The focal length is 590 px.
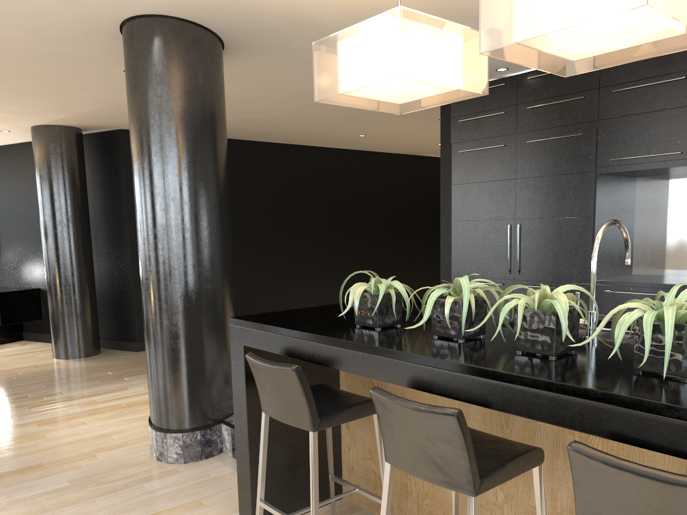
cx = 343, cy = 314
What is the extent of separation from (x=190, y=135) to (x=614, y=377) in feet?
9.59

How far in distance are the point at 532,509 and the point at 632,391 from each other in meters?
1.07

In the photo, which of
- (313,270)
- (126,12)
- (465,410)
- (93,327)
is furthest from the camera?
(313,270)

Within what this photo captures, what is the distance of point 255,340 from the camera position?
2689mm

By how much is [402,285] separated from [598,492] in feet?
3.87

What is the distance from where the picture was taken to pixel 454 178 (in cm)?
559

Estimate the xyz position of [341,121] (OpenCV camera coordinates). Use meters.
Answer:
(-0.02, -2.28, 7.01)

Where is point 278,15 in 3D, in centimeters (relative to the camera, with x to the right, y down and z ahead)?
(-38, -177, 350)

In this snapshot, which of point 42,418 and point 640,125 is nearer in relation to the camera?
point 640,125

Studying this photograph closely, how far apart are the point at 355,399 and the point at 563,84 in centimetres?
347

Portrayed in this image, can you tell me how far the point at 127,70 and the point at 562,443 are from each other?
3205 millimetres

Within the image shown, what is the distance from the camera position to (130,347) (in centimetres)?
752

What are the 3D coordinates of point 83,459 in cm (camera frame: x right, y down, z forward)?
(-173, 97, 394)

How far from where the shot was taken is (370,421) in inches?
119

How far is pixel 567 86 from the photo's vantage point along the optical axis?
15.2ft

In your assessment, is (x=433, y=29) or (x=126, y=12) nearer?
(x=433, y=29)

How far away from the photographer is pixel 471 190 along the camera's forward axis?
17.9 ft

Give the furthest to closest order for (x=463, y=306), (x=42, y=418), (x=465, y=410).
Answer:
1. (x=42, y=418)
2. (x=465, y=410)
3. (x=463, y=306)

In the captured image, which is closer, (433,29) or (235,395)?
(433,29)

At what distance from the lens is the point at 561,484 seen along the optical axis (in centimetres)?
222

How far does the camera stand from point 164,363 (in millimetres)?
3750

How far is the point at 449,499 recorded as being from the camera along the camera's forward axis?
8.75 feet

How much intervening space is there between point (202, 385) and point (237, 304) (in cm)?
462
